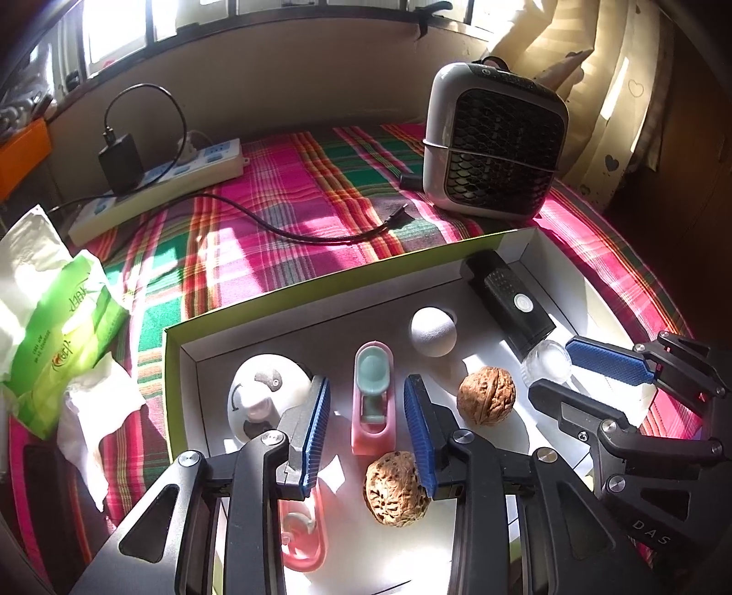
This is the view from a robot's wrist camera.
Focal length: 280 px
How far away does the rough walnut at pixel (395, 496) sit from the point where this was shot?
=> 8.3 centimetres
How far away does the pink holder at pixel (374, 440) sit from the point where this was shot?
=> 10.4 centimetres
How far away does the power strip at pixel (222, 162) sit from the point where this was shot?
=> 24.6 centimetres
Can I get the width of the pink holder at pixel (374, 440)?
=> 1.8 centimetres
